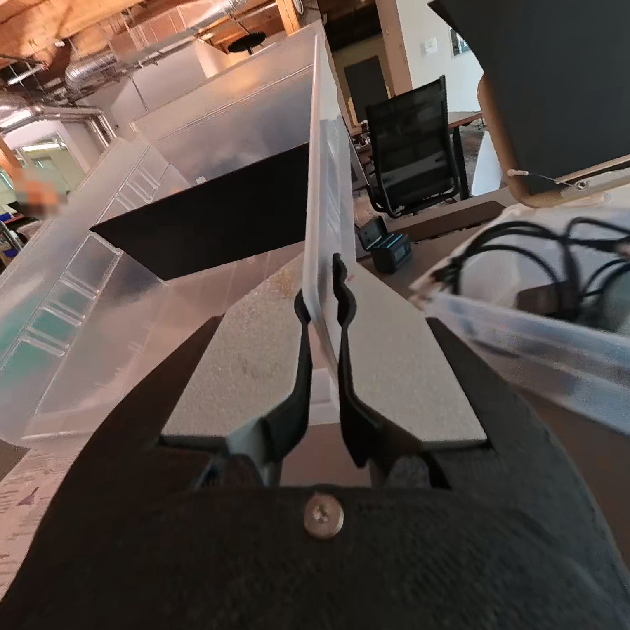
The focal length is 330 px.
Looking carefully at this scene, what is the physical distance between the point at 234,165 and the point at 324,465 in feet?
1.059

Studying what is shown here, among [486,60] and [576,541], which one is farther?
[486,60]

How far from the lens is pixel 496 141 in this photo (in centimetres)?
46.4

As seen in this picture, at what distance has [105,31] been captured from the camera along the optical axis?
14.841 feet

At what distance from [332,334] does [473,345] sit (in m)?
0.296

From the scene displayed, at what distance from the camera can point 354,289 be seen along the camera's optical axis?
10.6cm

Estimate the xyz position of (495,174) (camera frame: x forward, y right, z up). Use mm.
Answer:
(2331, 1344, 1056)

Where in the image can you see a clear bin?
(59, 299)

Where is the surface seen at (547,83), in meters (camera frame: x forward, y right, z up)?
(0.442, 0.339, 0.339)

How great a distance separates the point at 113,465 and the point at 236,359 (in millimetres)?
31

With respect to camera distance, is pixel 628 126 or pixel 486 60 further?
pixel 486 60

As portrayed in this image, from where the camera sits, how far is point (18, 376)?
0.213 m

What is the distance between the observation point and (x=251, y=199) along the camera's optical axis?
22.9 centimetres

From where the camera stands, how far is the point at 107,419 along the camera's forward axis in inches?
2.83

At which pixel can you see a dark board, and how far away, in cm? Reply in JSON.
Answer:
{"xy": [599, 68], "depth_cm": 42.9}

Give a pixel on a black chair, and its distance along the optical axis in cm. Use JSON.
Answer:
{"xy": [415, 149], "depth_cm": 182.6}

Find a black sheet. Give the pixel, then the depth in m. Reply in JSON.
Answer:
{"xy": [205, 218], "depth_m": 0.244}

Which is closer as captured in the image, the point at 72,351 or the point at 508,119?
the point at 72,351

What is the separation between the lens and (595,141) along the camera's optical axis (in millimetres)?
430

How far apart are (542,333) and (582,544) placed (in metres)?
0.312

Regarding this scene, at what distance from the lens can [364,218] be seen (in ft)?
8.047
